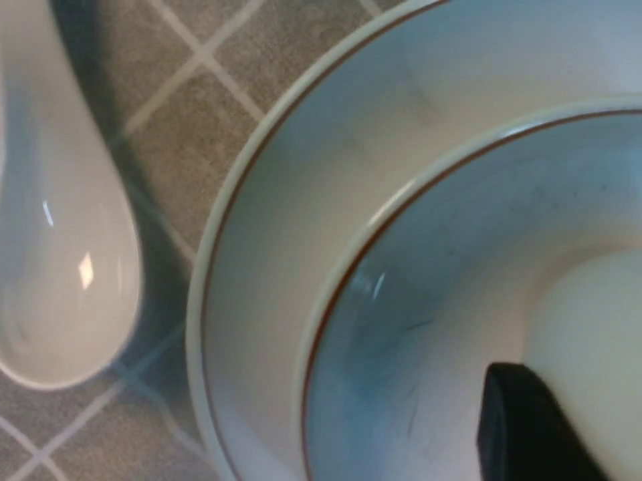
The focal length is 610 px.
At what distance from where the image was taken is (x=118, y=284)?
158mm

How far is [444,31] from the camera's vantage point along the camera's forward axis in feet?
0.442

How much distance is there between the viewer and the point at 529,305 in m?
0.151

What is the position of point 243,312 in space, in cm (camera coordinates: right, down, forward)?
(-1.9, 1.8, 15.0)

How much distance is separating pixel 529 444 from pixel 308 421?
82 mm

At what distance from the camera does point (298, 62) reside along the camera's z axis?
0.148 m

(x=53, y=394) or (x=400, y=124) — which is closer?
(x=400, y=124)

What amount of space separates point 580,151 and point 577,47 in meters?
0.023

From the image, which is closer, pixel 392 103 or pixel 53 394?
pixel 392 103

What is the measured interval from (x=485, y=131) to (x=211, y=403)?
9.4 cm

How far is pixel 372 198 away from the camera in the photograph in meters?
0.145

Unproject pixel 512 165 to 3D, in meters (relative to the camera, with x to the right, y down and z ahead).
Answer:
(0.044, -0.017, 0.141)

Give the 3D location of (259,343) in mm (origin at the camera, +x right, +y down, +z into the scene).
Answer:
(-15, 26, 152)

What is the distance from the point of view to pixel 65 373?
0.530 ft

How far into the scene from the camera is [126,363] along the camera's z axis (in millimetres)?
171

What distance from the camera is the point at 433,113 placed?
0.141 meters

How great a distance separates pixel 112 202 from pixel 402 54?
8.0 centimetres

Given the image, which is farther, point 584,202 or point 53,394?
point 53,394

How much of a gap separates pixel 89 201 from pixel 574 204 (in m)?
0.120

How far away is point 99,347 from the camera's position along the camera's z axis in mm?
160

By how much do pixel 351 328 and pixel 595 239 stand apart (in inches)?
2.50
